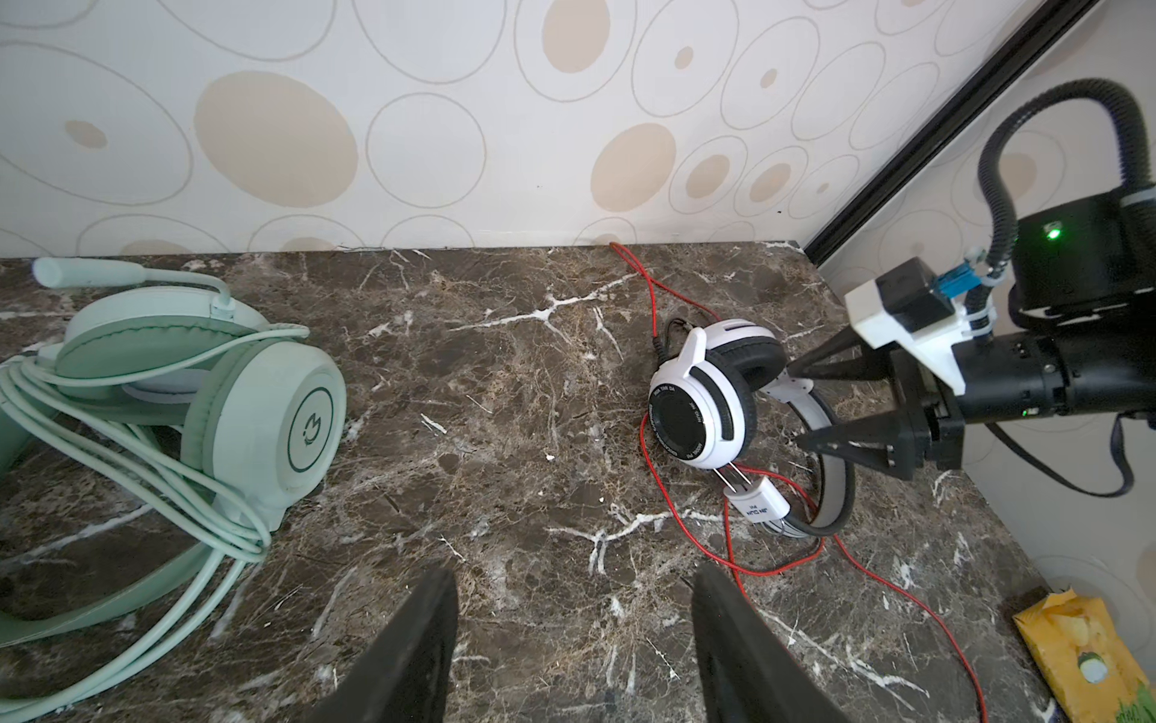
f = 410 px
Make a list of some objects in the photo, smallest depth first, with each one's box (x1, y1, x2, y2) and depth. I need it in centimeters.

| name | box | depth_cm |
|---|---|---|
| mint green headset | [0, 258, 346, 723] | 21.3 |
| white and black headset | [648, 319, 855, 537] | 33.3 |

